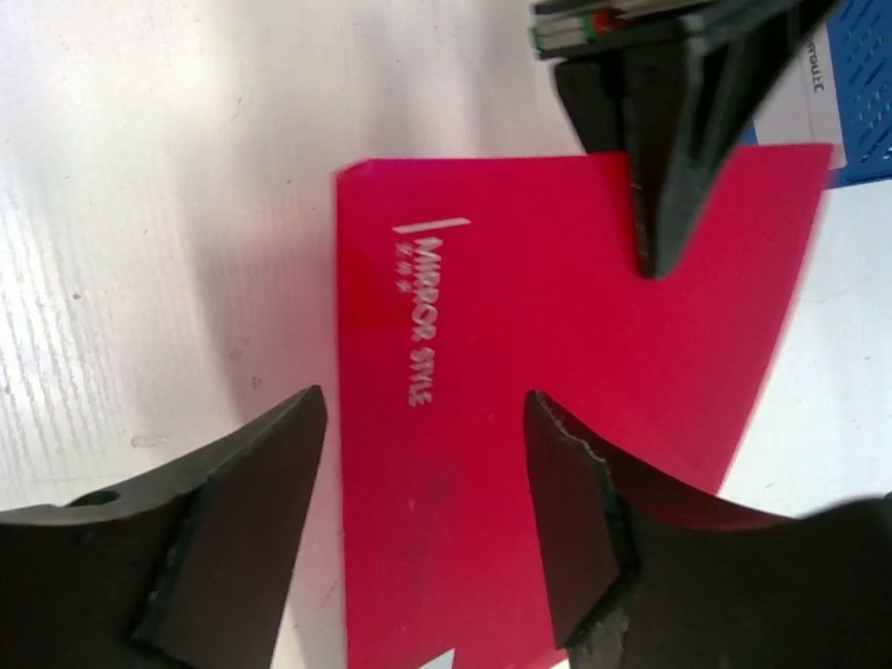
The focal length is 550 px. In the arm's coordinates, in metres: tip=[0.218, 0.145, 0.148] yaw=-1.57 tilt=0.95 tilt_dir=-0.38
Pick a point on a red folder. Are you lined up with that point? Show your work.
Red folder: at (491, 286)
Where the gripper would land, going straight down: (393, 394)
Gap right in the image ≈ 0.028 m
Gap up in the image ≈ 0.034 m
Image right, in the arm's axes = (cos(yaw), sin(yaw)) = (cos(-1.57), sin(-1.57)) = (0.001, -1.000)
Image up, in the arm's axes = (-sin(yaw), cos(yaw)) = (1.000, 0.001)
Move = gap right × image right + gap up × image up = 0.028 × (0.001, -1.000) + 0.034 × (1.000, 0.001) = (0.034, -0.028) m
Target = tip + move = (0.218, 0.145) + (0.034, -0.028) = (0.252, 0.117) m
Length of the move = √(0.034² + (-0.028)²) = 0.044 m
Lined up (within 0.02 m)? 0.044 ≥ 0.02, so no
